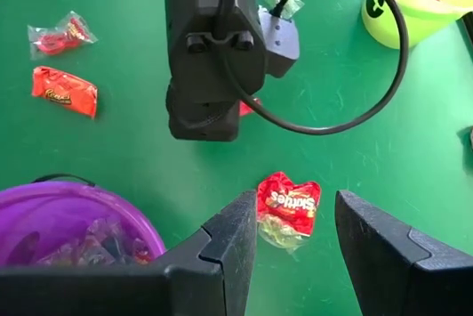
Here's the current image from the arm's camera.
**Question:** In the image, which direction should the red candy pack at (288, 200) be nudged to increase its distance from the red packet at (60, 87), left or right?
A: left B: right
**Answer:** B

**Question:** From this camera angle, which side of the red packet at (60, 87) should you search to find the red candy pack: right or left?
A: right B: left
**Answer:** A

